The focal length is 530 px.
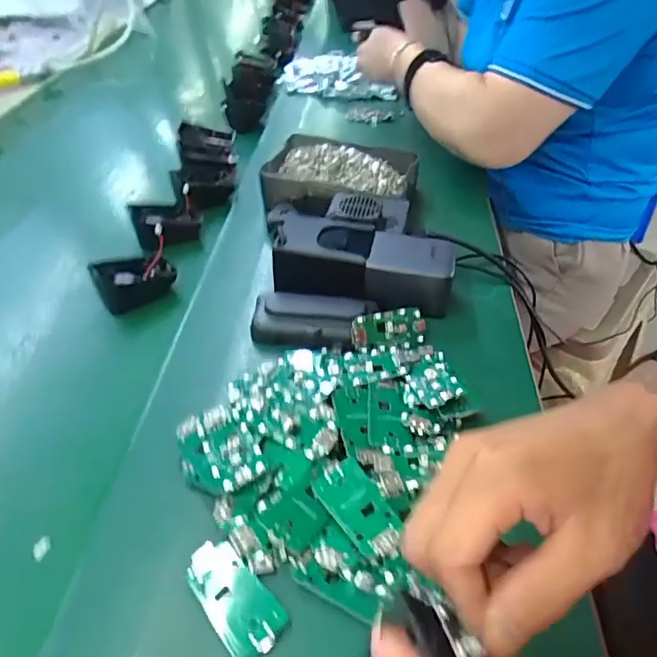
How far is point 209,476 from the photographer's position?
34.5cm

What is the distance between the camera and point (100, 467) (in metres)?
0.988

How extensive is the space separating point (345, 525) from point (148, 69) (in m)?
1.118

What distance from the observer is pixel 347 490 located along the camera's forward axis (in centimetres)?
33.0

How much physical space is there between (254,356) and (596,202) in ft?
1.623

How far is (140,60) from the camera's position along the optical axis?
3.725ft

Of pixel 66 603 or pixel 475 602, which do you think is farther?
pixel 66 603

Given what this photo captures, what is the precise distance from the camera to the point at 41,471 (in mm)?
975

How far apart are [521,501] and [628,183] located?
61.4cm

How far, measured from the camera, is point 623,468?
20.4 cm

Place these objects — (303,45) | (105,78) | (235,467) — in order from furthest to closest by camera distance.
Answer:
(303,45) → (105,78) → (235,467)

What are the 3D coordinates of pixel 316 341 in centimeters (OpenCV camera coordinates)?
(-0.7, 1.2, 44.6)

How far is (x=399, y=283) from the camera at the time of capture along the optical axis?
0.453 metres

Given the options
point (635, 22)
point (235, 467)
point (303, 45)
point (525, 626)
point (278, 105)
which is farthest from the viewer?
point (303, 45)

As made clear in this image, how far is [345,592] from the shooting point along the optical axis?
30.0 cm

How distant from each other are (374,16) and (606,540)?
1129mm

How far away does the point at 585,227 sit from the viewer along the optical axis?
67.3cm

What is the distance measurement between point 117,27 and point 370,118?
76.8 cm

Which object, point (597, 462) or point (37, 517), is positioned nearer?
point (597, 462)

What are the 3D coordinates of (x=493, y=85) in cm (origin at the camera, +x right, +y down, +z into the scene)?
(18.8, -27.3, 58.5)

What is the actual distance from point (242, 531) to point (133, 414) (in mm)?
727

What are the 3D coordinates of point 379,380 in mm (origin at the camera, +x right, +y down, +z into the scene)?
(40, 40, 406)
